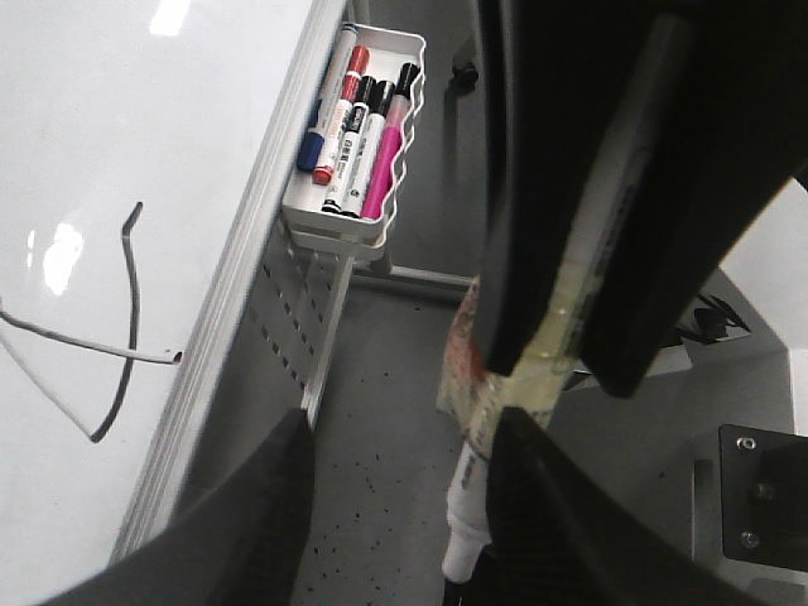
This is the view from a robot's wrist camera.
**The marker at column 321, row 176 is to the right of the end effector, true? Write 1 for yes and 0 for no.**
0

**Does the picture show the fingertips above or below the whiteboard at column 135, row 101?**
below

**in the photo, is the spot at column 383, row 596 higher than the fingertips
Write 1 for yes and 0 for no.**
0

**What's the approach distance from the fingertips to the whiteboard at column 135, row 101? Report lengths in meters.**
~0.203 meters

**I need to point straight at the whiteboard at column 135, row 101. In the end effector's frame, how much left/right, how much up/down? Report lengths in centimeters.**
12.1 centimeters to the left, 4.7 centimeters up

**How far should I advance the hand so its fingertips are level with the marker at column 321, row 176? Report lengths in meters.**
~0.413 meters

